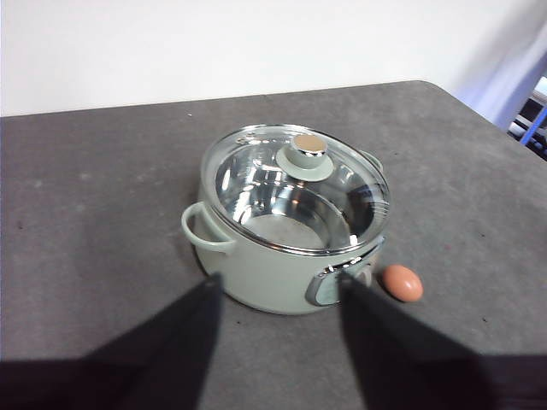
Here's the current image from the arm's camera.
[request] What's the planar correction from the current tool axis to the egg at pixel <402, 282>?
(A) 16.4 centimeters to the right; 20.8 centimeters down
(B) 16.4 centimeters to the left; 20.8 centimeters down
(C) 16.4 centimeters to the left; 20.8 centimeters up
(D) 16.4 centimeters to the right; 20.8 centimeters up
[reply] (A) 16.4 centimeters to the right; 20.8 centimeters down
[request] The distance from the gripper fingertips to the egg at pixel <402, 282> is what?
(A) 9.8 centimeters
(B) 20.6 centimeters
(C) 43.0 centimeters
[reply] (C) 43.0 centimeters
